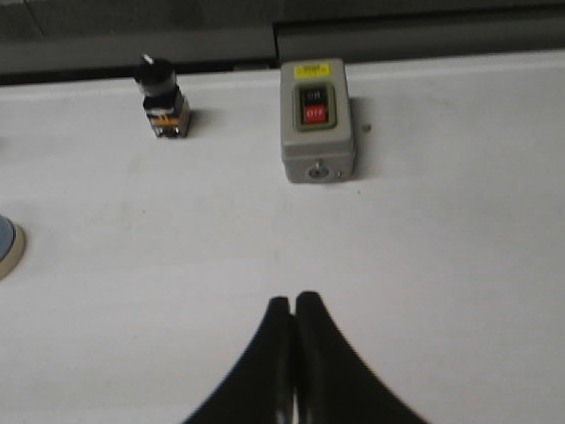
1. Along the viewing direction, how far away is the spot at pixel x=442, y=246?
0.372 metres
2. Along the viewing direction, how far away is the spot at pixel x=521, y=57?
0.487 metres
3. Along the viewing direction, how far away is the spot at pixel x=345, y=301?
0.355 metres
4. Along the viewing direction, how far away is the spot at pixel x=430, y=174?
0.414 metres
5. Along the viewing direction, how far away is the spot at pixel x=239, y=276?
0.376 metres
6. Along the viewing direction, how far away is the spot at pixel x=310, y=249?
0.384 metres
